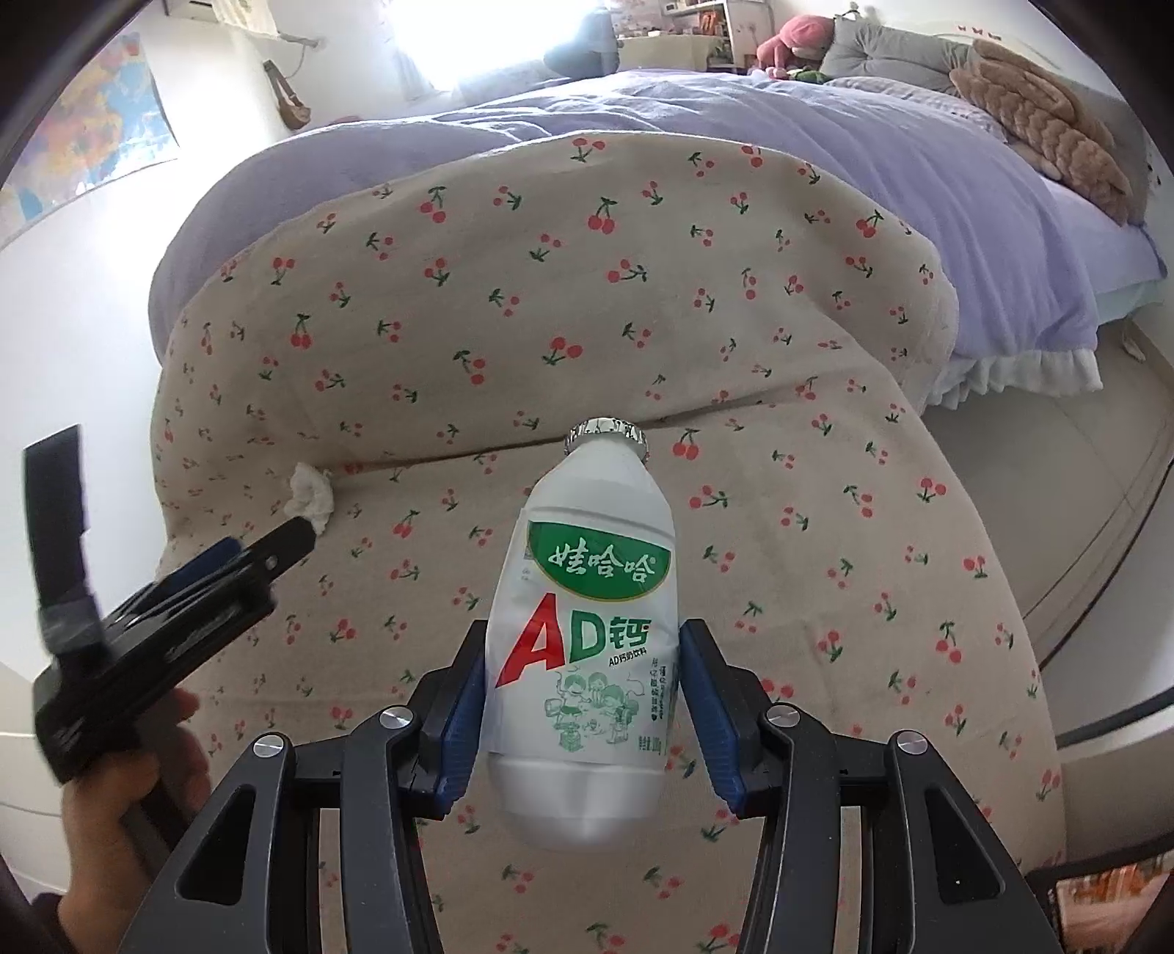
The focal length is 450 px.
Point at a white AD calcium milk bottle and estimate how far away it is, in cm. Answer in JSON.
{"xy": [580, 641], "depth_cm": 9.4}
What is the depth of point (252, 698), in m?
0.19
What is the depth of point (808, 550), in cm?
17.7
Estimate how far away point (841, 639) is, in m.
0.15
